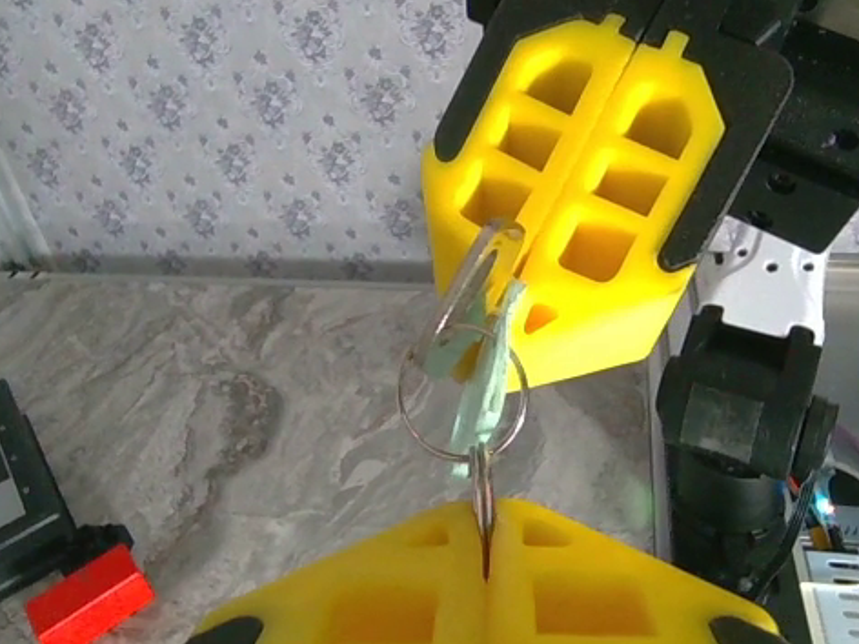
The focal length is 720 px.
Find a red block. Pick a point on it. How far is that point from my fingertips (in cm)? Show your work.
Where the fingertips would meet: at (483, 546), depth ≈ 9.3 cm
Red block: at (90, 603), depth ≈ 41.0 cm
Forward = object depth − fingertip depth = 41.0 − 9.3 = 31.7 cm
Right of the fingertips ≈ -22.4 cm
Down from the fingertips ≈ 15.4 cm
Straight-line distance = √(forward² + right² + down²) = √(31.7² + (-22.4)² + 15.4²) = 41.8 cm
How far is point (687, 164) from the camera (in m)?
0.116
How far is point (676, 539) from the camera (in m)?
0.437
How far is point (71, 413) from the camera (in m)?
0.590
